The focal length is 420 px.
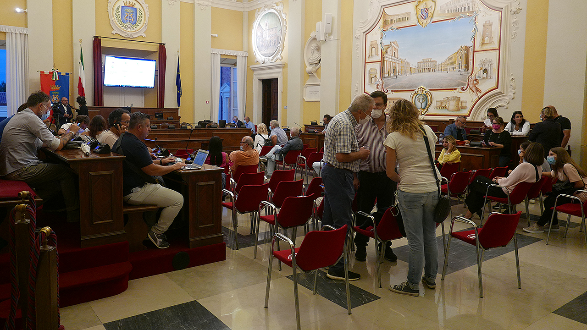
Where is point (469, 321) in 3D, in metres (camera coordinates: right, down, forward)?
(1.18, 1.05, 2.81)

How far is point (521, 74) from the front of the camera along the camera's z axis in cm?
839

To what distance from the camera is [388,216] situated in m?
3.37

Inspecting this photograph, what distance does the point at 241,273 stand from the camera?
362 cm

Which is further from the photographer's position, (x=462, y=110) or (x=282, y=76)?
(x=282, y=76)

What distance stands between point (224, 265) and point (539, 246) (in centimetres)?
333

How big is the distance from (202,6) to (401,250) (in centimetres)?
1231

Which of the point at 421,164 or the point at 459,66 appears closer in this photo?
the point at 421,164

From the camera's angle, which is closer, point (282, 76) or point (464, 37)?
point (464, 37)

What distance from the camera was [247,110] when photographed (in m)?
15.8

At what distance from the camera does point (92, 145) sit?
13.2ft

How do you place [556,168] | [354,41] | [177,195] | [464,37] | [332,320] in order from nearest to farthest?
[332,320] < [177,195] < [556,168] < [464,37] < [354,41]

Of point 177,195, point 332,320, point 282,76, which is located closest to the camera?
point 332,320

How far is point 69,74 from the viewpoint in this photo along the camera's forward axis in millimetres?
12086

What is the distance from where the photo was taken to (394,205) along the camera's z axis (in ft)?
11.2

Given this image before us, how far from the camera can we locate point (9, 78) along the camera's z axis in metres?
11.3

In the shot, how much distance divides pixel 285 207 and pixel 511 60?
7.10 meters

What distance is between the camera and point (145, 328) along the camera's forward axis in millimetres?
2652

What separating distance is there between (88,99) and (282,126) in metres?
6.04

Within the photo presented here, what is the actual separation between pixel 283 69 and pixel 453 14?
6.07 m

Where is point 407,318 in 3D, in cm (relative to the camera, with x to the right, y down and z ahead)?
(78, 104, 284)

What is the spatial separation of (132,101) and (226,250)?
10861 mm

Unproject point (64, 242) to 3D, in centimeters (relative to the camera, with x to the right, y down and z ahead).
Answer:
(-183, 62, 334)
